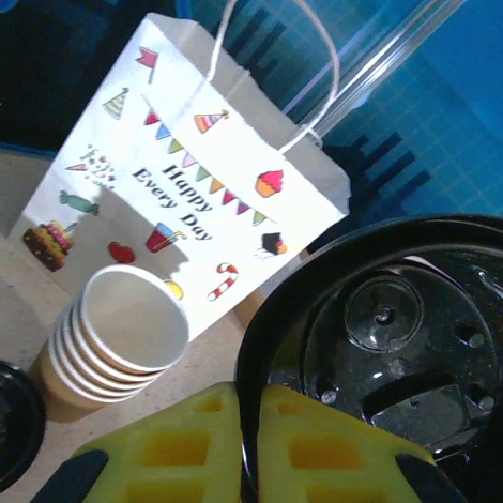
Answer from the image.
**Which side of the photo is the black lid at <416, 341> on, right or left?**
right

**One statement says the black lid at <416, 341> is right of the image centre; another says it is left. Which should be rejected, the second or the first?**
the second

